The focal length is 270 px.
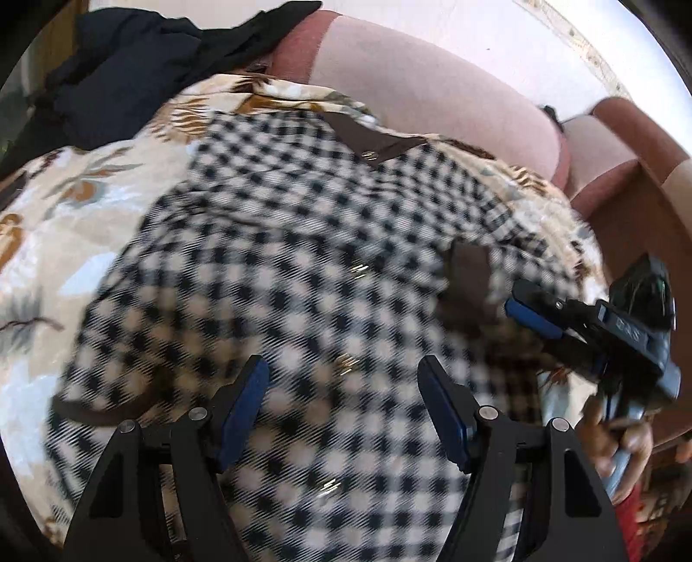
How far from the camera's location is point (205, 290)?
0.569ft

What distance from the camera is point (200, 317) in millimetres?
164

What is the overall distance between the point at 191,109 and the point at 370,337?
0.410 m

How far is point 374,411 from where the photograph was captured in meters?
0.170

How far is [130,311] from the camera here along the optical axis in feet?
0.480

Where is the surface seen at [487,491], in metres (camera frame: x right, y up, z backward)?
(0.033, -0.047, -0.042)

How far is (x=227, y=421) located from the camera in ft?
0.229

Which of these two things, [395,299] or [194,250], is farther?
[395,299]

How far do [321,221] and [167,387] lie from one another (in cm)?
17.6

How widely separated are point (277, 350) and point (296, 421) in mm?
48

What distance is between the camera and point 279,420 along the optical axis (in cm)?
14.7

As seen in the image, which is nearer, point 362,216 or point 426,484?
point 426,484

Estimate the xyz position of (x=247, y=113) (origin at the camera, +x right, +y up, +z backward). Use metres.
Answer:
(-0.154, 0.283, -0.339)

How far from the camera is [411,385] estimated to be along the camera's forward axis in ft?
0.624

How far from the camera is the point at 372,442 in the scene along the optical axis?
6.21 inches

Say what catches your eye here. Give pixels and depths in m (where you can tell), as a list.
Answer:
- dark navy garment (129,65)
- brown armrest (643,135)
- pink backrest (432,90): 0.406 m
- brown collar (368,138): 0.330 m
- floral blanket (56,225)

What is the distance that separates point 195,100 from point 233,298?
0.372 meters

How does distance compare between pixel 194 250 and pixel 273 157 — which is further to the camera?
pixel 273 157
